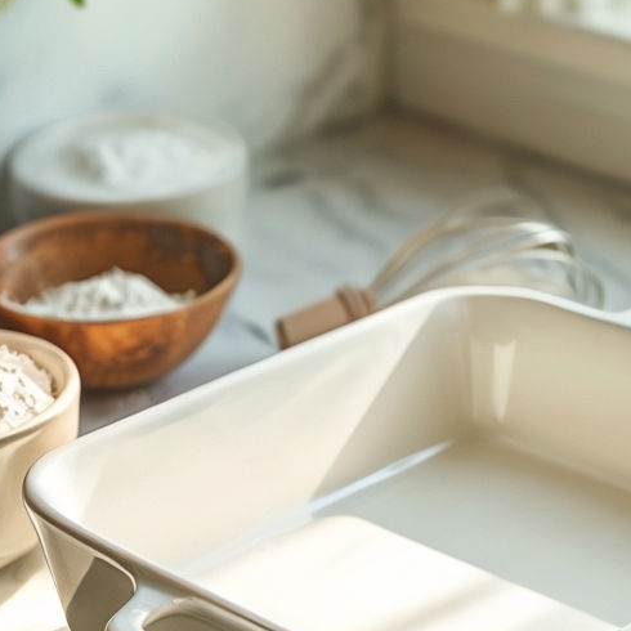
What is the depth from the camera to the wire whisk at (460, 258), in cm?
92.5
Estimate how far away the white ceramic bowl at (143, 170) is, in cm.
96.3
